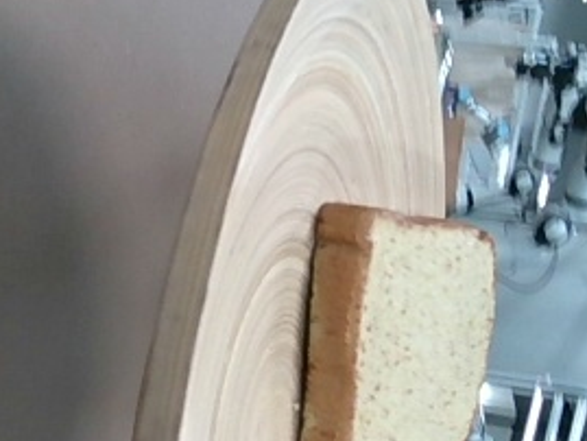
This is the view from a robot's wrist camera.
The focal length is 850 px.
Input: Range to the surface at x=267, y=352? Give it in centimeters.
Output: The surface at x=267, y=352 has a depth from the camera of 22.6cm.
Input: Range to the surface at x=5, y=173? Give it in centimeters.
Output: The surface at x=5, y=173 has a depth from the camera of 32.3cm.
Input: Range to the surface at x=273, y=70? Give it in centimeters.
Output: The surface at x=273, y=70 has a depth from the camera of 17.8cm.
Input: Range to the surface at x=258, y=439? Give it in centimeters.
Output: The surface at x=258, y=439 has a depth from the camera of 22.6cm.
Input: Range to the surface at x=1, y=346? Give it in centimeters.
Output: The surface at x=1, y=346 has a depth from the camera of 33.1cm.
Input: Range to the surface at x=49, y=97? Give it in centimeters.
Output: The surface at x=49, y=97 has a depth from the camera of 35.6cm.
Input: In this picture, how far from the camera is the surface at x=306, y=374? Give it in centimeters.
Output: The surface at x=306, y=374 appears at a camera distance of 25.1cm.
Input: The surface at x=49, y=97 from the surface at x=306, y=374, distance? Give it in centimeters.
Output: A straight line from the surface at x=49, y=97 to the surface at x=306, y=374 would be 18.0cm long.
